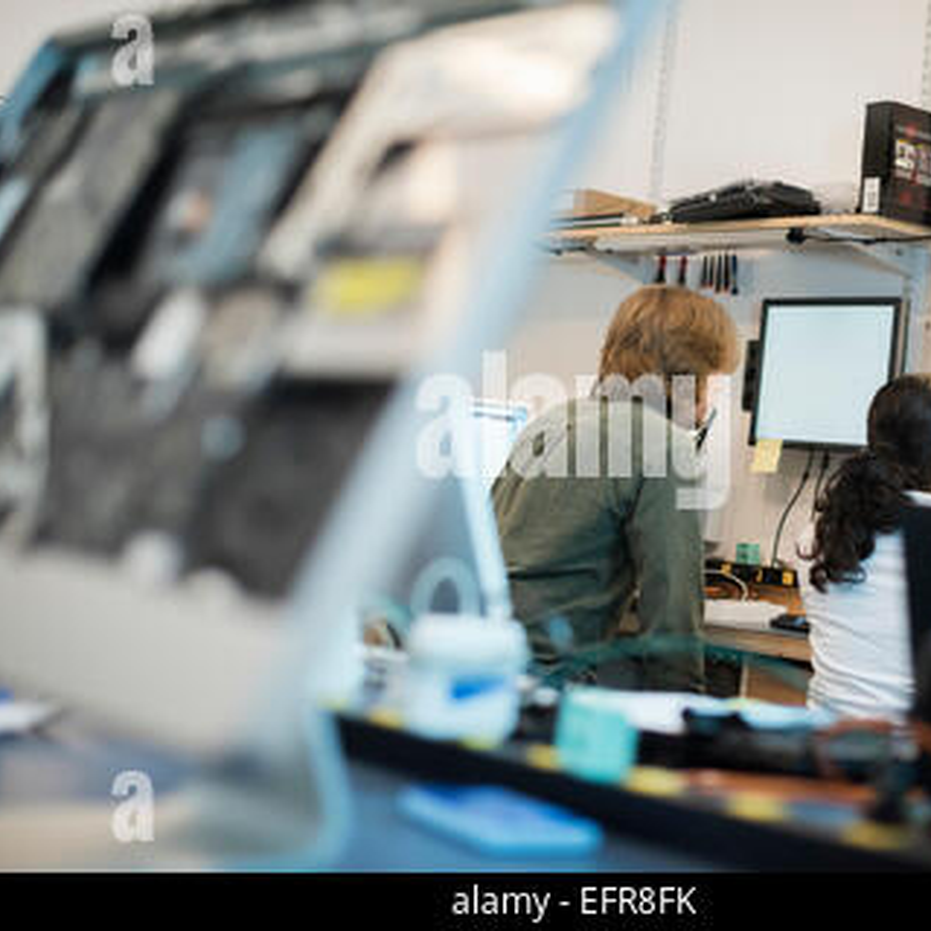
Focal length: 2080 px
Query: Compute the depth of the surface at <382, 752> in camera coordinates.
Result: roughly 7.9 feet
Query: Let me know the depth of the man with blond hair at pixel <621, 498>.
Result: roughly 12.6 feet
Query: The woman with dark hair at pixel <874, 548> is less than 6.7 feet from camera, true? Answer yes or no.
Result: no
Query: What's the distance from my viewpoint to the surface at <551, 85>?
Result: roughly 6.8 feet
